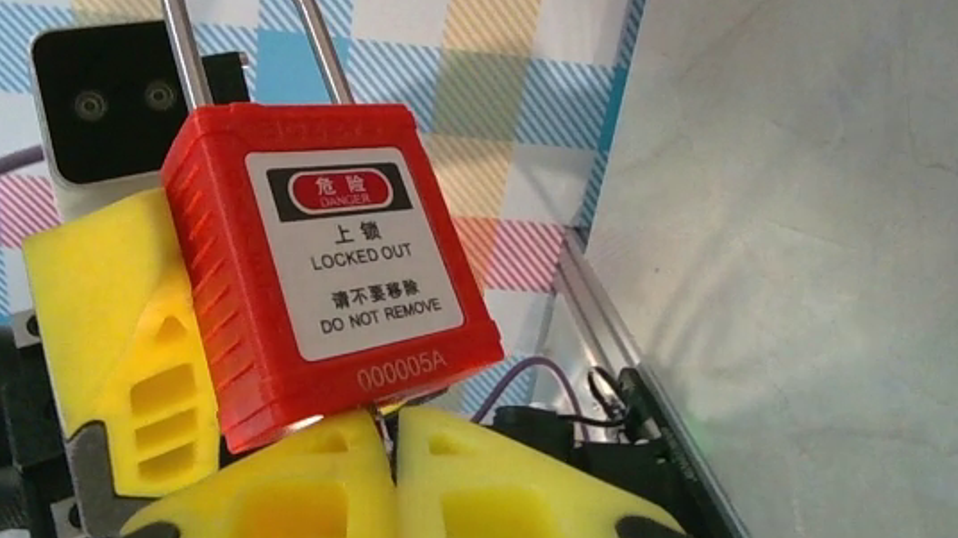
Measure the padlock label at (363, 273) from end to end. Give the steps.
Real span ≈ 2.9 cm
Edges: (330, 153), (383, 345)
Span in pixels = √((383 − 330)² + (345 − 153)²) = 199 px
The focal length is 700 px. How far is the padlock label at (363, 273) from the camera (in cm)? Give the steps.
Depth = focal length × real span / span in pixels = 700 × 2.9 / 199 = 10.2 cm
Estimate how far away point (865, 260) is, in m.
0.33
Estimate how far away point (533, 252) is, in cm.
76.6
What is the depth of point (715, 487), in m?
0.43
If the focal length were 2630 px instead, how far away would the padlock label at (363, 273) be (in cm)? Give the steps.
Depth = focal length × real span / span in pixels = 2630 × 2.9 / 199 = 38.3 cm
